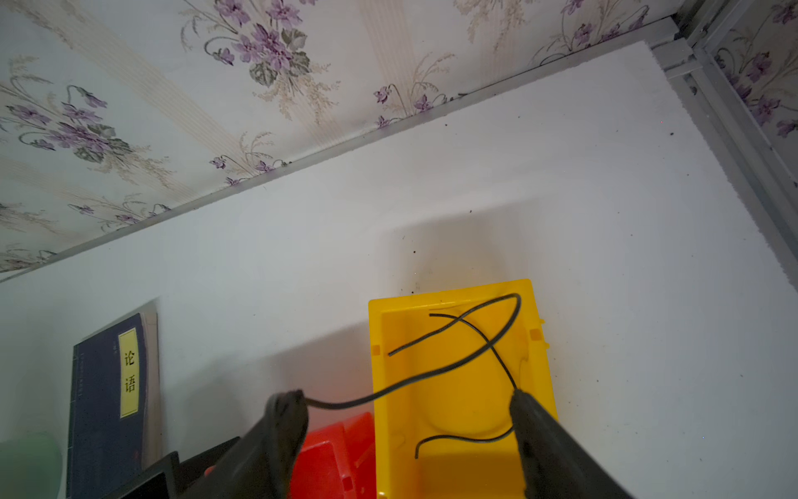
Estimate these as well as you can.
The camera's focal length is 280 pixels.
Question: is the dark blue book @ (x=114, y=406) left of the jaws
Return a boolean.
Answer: true

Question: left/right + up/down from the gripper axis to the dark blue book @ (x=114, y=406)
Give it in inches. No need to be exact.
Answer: Move the gripper 13 inches to the left and 8 inches down.

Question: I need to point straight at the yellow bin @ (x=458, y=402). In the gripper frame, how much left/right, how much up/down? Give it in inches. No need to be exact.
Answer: The alignment correction needed for the yellow bin @ (x=458, y=402) in gripper coordinates is 2 inches to the right and 6 inches down.

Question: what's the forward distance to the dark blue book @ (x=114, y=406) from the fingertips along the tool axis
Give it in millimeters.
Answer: It's 151 millimeters.

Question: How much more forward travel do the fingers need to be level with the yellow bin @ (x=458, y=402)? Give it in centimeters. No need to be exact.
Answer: 11 centimeters forward.

